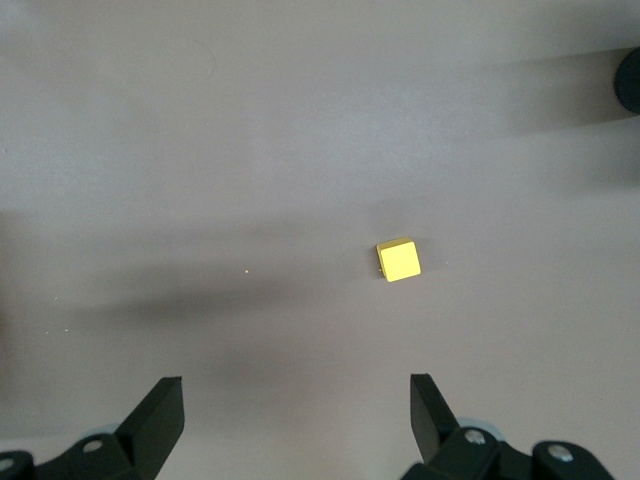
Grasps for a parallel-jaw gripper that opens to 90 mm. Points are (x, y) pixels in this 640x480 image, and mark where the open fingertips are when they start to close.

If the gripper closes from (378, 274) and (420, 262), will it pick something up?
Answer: Yes

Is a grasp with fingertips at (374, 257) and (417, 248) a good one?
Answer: Yes

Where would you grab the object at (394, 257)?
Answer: [[373, 263], [419, 251]]

